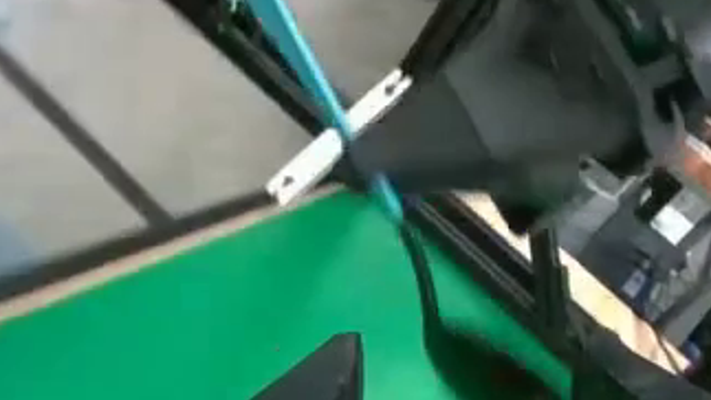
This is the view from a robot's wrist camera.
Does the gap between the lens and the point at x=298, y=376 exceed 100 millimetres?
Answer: No.
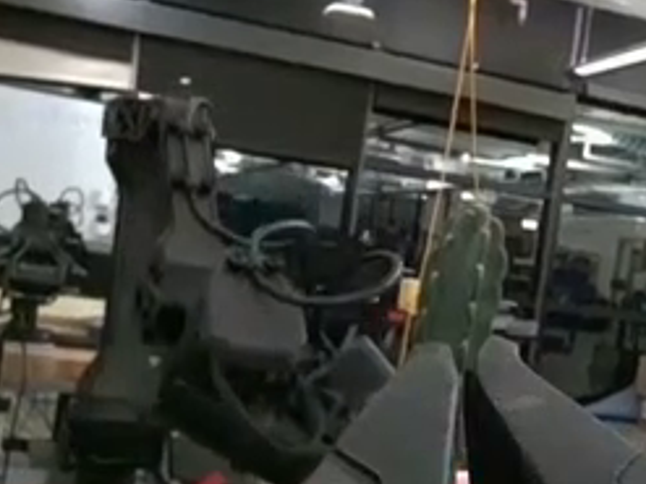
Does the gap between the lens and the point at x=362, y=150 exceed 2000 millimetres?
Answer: Yes.
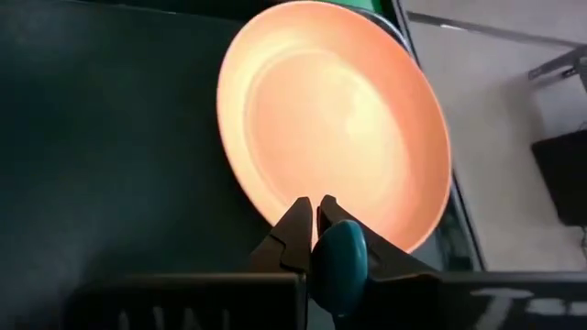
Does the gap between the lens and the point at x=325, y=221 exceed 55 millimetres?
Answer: Yes.
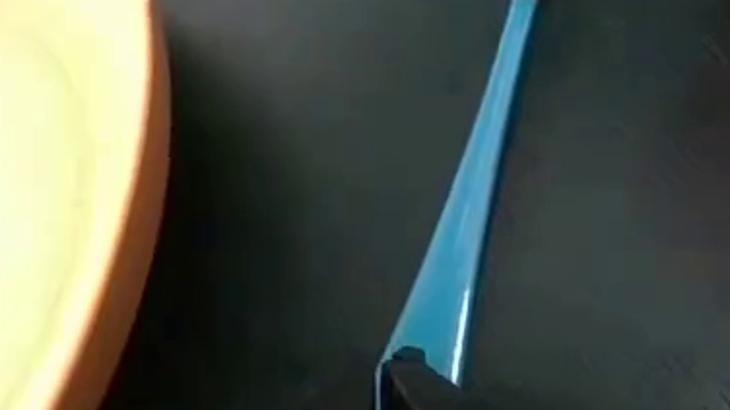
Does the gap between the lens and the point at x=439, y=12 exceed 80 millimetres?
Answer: Yes.
